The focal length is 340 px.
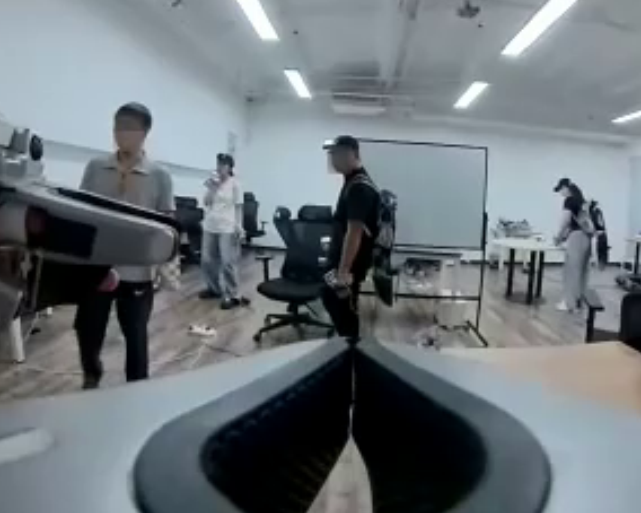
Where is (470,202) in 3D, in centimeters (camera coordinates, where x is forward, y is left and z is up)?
(276.8, -130.8, 44.3)

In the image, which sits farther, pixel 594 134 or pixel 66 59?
pixel 594 134

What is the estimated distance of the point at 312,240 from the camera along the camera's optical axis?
11.100ft

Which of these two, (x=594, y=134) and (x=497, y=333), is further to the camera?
(x=594, y=134)

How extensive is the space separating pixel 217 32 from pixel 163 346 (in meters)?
4.065

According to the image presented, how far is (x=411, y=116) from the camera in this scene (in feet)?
17.984

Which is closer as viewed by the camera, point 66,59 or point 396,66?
point 66,59

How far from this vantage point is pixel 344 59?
485.1 centimetres

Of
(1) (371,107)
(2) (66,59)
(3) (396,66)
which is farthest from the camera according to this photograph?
(1) (371,107)

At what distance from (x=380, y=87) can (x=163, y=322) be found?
4949mm

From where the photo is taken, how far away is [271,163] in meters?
6.116

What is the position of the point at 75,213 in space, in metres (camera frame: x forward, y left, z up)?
(0.182, 0.146, 0.020)

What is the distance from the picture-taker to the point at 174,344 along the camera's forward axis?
269.7cm

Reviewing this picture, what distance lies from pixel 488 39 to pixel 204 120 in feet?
14.928

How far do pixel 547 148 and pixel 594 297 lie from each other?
4942mm

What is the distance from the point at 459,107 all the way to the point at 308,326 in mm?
4508

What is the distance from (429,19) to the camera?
3467 mm

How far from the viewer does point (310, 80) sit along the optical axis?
18.529ft

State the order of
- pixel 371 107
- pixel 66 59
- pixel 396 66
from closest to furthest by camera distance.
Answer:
pixel 66 59 → pixel 396 66 → pixel 371 107

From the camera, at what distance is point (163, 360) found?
2421 mm

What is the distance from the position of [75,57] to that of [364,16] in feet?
10.760

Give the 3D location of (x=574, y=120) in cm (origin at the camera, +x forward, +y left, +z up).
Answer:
(496.8, -473.9, 235.1)

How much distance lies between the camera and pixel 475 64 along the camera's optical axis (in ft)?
14.944
